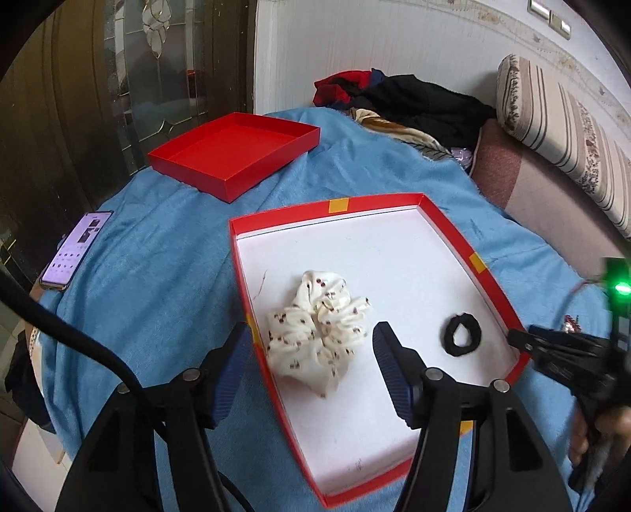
**Question:** Distance from the spot at [307, 204] to the cream scrunchie at [315, 334]?
**Answer:** 150 millimetres.

**Question:** Need to know the nearer one: the cream scrunchie at [315, 334] or the spot at [313, 204].
**Answer:** The cream scrunchie at [315, 334].

**Question:** The spot at [253, 199] and the spot at [472, 274]: which of them is farther from the lens?
**Answer:** The spot at [253, 199].

